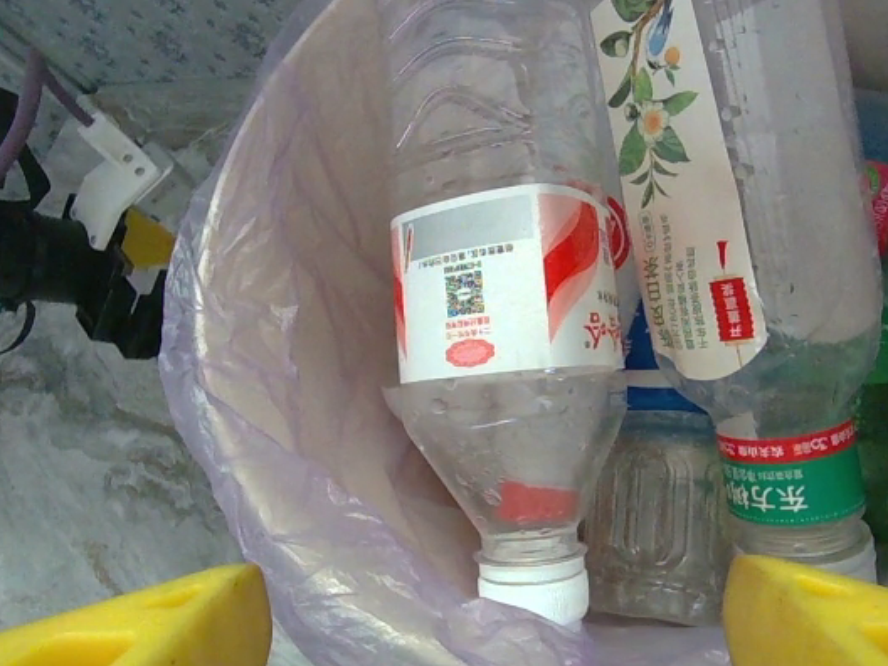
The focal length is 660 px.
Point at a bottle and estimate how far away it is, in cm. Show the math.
Position in the image: (512, 402)
Endpoints: (394, 287), (614, 275)
Size in pixels = sqrt((614 - 394)^2 + (287 - 275)^2) = 220 px
Real size ≈ 6.3 cm
Distance from the camera = focal length * real size / size in pixels = 660 * 6.3 / 220 = 18.9 cm
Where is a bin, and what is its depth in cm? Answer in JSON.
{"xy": [332, 510], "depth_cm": 16.1}
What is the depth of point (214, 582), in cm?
8.2
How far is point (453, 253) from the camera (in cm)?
17.8
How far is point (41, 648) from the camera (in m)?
0.07
